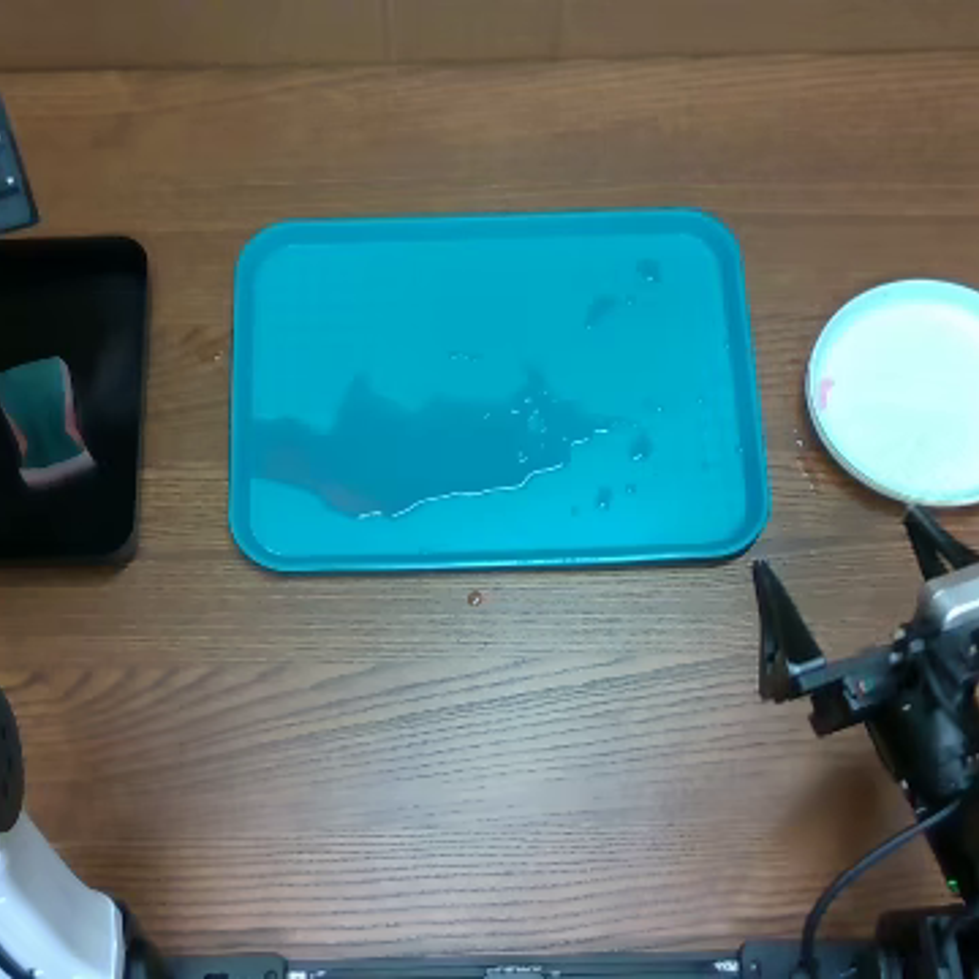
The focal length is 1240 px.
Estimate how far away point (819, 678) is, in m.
0.658
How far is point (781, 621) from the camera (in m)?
0.683
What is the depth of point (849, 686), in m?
0.655
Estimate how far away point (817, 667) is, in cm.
66.0
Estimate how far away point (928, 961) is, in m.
0.624
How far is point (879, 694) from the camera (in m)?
0.654
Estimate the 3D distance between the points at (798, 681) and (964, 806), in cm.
9.9
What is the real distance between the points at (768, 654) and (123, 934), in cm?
39.5
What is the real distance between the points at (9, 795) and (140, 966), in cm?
23.3
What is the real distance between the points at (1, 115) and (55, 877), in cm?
37.5
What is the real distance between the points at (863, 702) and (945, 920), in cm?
11.2
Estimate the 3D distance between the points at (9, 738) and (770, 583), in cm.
41.3
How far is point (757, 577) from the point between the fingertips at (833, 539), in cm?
5.1
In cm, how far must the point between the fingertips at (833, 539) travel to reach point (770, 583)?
5.4
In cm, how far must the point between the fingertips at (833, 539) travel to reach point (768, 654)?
7.7
